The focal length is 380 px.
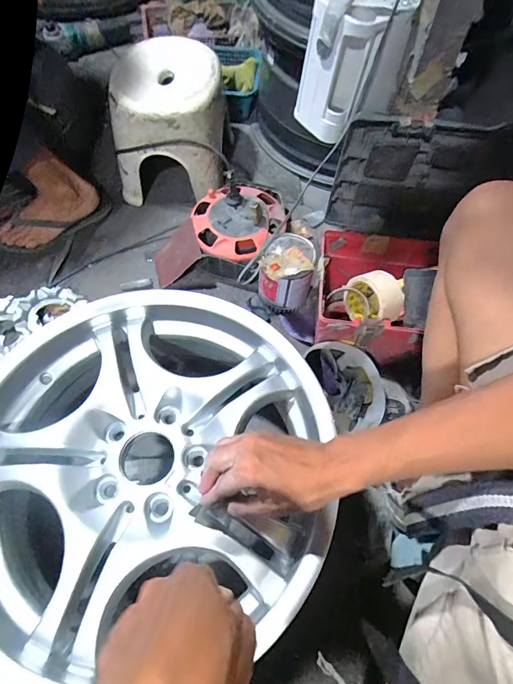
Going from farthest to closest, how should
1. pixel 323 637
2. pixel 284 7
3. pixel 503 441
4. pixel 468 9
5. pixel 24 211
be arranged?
pixel 24 211
pixel 284 7
pixel 323 637
pixel 468 9
pixel 503 441

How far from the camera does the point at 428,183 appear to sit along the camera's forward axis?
60.0 cm

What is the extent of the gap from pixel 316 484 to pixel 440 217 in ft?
1.724

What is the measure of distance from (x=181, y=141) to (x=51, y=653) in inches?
31.07

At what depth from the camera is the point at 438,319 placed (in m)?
0.444

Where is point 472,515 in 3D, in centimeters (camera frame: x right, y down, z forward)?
(18.8, 15.1, 32.8)

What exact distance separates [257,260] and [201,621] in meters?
0.570

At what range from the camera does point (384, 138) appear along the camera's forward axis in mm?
535

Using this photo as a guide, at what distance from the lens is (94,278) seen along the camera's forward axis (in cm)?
79.2

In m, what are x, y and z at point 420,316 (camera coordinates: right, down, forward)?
(0.286, -0.044, 0.658)

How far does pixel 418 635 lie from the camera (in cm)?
33.6

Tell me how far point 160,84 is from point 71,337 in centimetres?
54.9

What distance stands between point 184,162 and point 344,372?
21.20 inches

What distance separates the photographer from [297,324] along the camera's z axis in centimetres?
76.8

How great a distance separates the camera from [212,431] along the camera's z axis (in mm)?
487

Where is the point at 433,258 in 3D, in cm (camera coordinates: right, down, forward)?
(32.0, -15.1, 68.5)

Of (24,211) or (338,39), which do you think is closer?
(338,39)

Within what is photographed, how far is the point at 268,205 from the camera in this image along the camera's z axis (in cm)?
78.3

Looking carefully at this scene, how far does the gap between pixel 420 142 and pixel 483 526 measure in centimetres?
48.6

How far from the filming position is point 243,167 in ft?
3.141

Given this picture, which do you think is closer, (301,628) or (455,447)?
(455,447)

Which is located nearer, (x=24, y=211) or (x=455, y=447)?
(x=455, y=447)

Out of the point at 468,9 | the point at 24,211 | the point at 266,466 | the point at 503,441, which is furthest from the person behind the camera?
the point at 24,211
